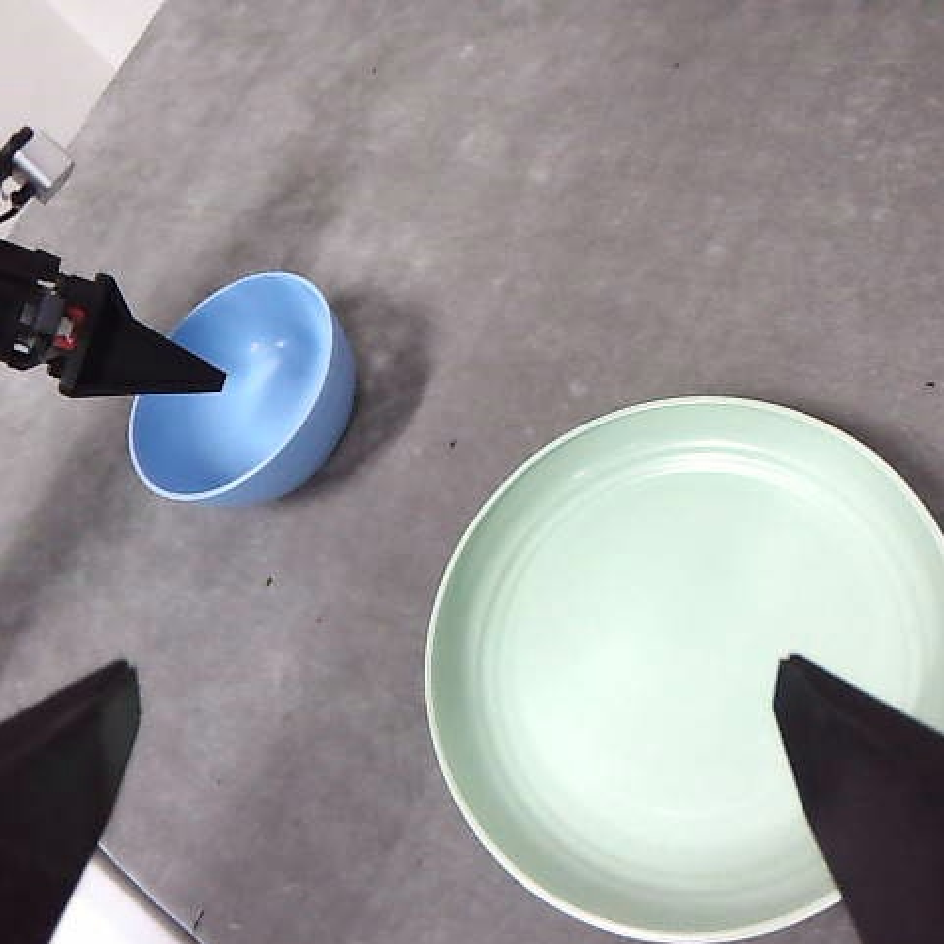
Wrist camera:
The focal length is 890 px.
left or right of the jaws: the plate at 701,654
right

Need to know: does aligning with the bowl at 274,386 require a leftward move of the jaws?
yep

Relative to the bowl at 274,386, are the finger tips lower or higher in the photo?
lower

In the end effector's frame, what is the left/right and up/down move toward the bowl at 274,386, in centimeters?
left by 10.6, down by 6.9

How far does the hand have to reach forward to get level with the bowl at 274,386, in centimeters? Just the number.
39.7

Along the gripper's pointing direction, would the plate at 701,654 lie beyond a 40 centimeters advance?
nope

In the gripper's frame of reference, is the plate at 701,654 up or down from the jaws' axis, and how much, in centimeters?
down by 11.6

